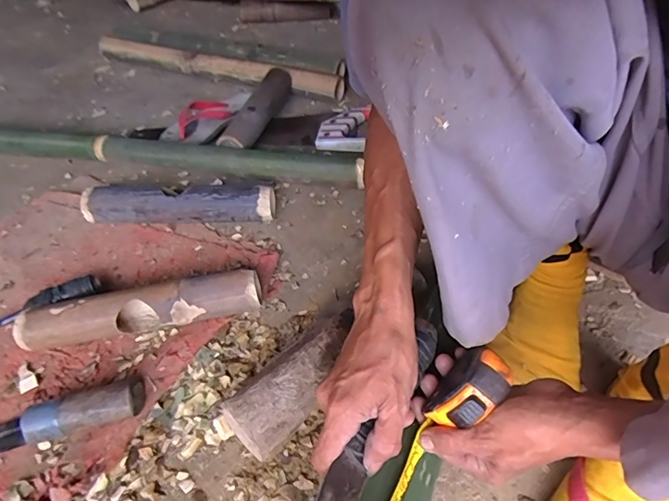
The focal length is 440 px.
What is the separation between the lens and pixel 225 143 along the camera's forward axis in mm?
751

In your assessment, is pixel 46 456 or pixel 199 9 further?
pixel 199 9

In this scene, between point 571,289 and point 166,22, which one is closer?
point 571,289

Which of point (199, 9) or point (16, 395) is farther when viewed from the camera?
point (199, 9)

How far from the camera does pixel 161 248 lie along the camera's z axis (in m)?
0.628

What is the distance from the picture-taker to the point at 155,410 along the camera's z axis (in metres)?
0.472

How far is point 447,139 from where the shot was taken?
7.83 inches

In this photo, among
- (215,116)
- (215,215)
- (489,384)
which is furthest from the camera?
(215,116)

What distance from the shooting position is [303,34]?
1.058m

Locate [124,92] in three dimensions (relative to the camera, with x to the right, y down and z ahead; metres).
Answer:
(-0.452, -0.340, 0.952)

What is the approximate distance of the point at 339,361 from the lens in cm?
33.5

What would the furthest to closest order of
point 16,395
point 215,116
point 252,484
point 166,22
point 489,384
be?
point 166,22 > point 215,116 > point 16,395 > point 252,484 > point 489,384

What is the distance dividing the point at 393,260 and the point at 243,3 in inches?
40.27

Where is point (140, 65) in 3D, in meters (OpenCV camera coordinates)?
(-0.448, -0.428, 1.021)

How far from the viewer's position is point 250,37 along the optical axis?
1051 millimetres

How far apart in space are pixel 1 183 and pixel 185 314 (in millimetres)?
529

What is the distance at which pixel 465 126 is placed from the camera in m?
0.189

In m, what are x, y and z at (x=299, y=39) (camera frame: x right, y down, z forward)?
(-0.082, -0.501, 1.047)

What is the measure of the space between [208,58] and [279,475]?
0.814 m

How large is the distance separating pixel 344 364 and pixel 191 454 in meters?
0.229

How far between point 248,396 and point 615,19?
382 mm

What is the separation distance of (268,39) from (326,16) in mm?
176

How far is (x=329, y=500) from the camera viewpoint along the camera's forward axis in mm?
298
